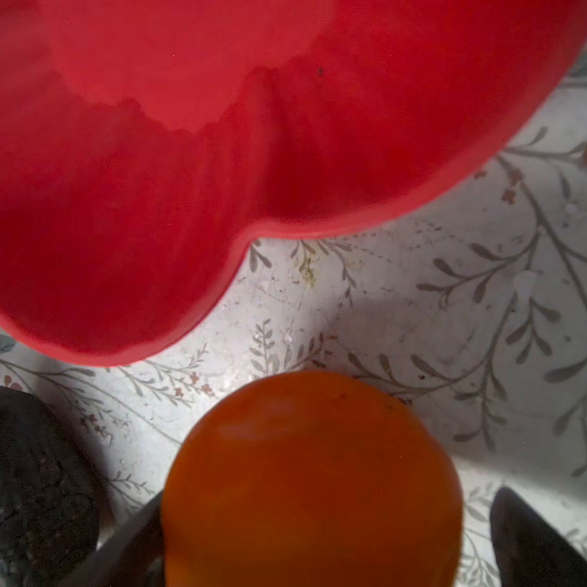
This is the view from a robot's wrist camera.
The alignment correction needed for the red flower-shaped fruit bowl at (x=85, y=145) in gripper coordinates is 8.5 centimeters left and 7.9 centimeters up.
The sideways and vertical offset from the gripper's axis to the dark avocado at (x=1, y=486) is 11.7 centimeters left and 2.1 centimeters down.
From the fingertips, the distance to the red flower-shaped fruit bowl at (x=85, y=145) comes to 13.6 centimeters.
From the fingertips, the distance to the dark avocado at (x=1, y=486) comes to 12.1 centimeters.
